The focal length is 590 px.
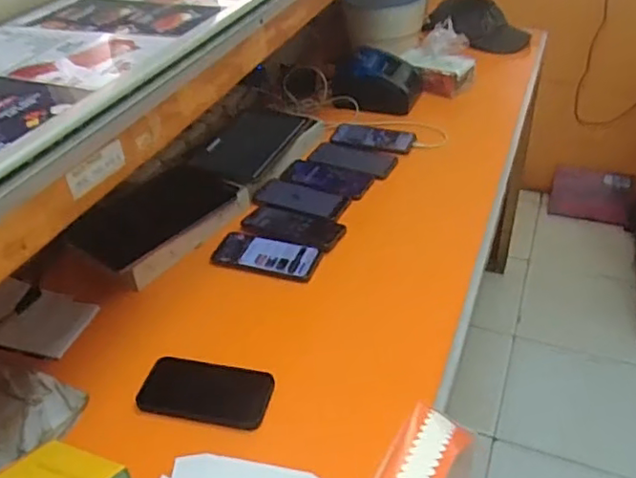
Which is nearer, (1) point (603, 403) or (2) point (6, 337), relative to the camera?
(2) point (6, 337)

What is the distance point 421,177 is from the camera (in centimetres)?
112.5

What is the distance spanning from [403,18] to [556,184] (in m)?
1.215

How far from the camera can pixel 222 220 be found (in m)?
1.052

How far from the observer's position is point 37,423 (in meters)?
0.717

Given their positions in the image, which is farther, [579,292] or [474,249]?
[579,292]

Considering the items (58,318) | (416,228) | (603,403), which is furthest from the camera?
(603,403)

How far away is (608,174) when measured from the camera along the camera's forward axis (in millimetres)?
2393

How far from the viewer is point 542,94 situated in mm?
2315

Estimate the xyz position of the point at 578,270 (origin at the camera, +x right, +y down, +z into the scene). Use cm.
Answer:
(94.7, 11.3, 215.8)

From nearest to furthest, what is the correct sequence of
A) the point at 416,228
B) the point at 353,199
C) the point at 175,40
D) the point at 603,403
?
the point at 175,40, the point at 416,228, the point at 353,199, the point at 603,403

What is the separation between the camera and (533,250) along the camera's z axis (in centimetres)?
231.5

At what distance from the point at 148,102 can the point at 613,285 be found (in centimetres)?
186.9

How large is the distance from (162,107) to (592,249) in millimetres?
1936

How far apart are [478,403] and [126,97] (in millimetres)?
1361

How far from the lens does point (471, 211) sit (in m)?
1.013

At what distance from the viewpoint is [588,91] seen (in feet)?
7.147

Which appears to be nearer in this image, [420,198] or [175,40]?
[175,40]

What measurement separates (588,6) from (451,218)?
1471mm

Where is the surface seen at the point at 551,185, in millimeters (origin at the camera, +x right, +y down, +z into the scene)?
(990, -225, 2514)

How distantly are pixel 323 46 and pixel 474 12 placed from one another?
0.437 meters

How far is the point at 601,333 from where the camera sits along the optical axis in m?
2.036

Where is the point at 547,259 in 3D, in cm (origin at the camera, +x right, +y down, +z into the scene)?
(87.3, 7.8, 225.5)
